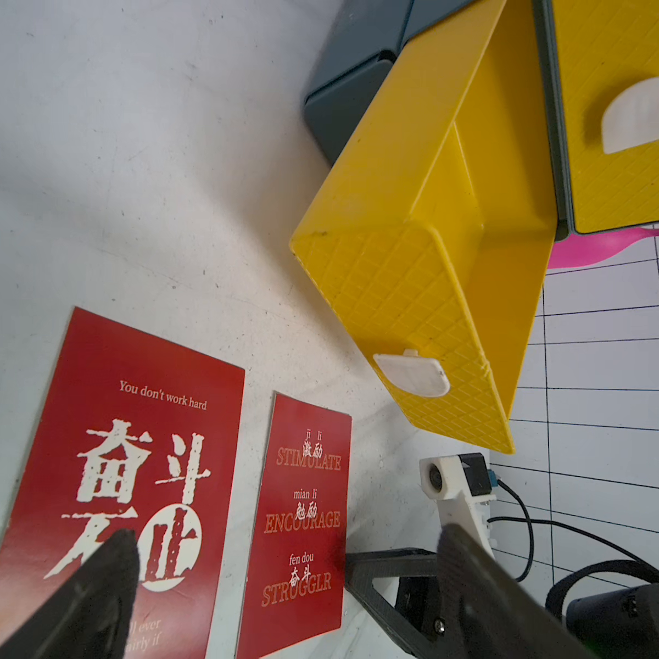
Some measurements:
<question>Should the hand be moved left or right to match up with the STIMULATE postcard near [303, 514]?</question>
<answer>right</answer>
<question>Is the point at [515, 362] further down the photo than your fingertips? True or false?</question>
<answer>False</answer>
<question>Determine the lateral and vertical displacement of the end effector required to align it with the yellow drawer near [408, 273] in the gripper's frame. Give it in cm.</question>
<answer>right: 5.1; up: 4.1</answer>
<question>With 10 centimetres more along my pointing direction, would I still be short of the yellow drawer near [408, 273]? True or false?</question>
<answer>False</answer>
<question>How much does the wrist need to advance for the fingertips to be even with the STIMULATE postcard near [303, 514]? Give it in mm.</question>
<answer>110</answer>
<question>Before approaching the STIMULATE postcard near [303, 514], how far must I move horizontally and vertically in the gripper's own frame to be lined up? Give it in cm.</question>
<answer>right: 1.8; down: 13.2</answer>
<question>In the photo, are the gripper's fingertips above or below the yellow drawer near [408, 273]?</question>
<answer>Below</answer>
